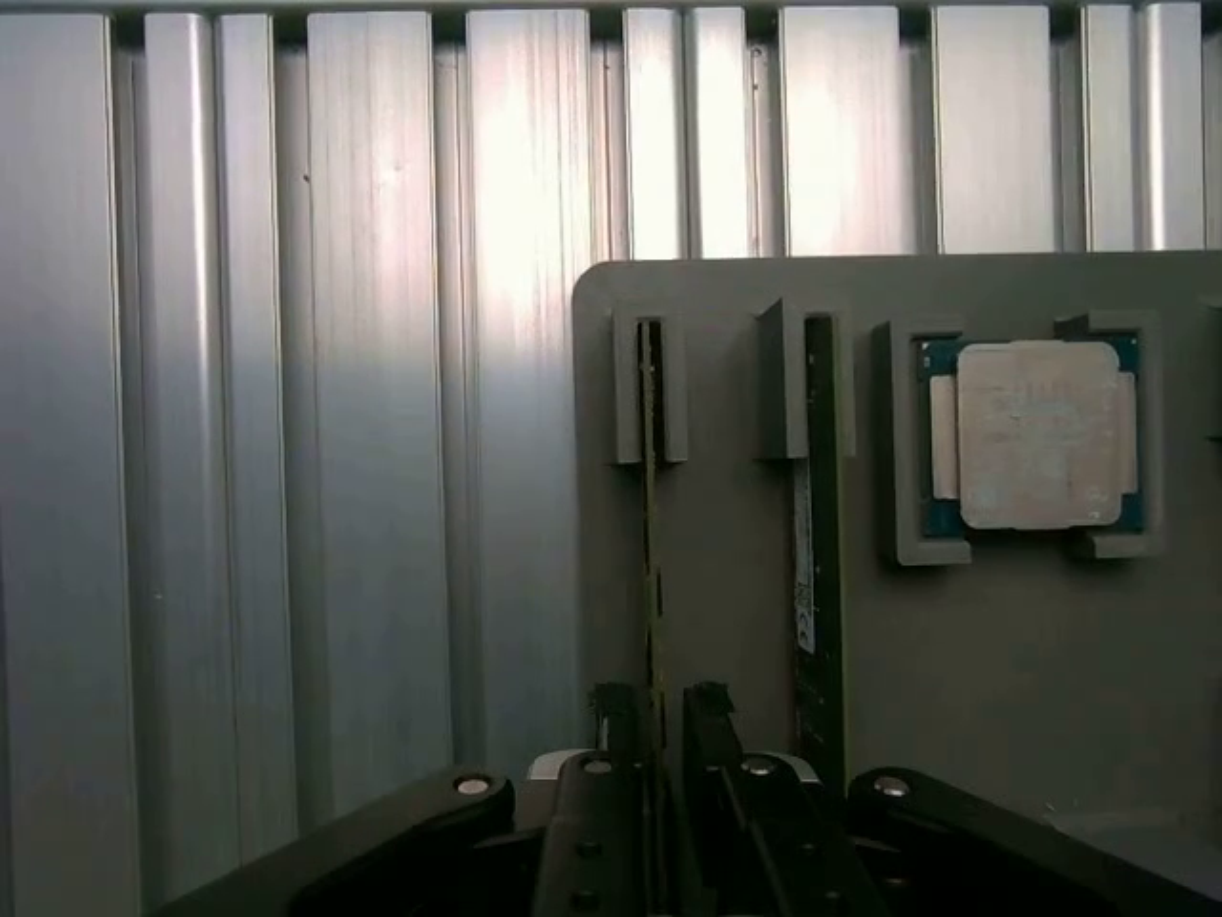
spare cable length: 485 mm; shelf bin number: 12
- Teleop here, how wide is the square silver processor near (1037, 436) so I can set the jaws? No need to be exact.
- 4 centimeters
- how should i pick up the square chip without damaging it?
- hold it gently by its edges
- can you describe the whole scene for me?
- a grey fixture sits on a ribbed metal surface, holding two thin upright circuit boards in slots and a square processor with a silver lid in a bracket. a black two-fingered gripper reaches in from the bottom, with its fingers on either side of the left board.
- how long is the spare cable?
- 485 mm
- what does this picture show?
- a black robot gripper around a thin board in a grey holder, with another board and a silver-topped processor beside it on a ribbed metal surface.
